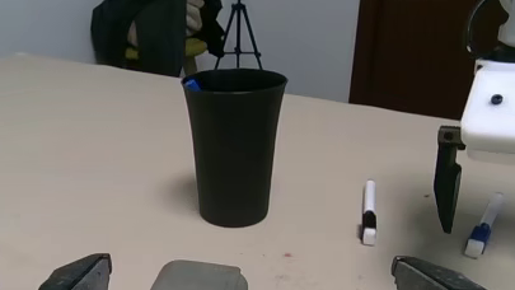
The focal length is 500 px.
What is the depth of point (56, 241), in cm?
40.3
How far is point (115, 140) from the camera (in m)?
0.61
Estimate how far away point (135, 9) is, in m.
1.66
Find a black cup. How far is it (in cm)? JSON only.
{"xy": [233, 104], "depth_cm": 35.5}
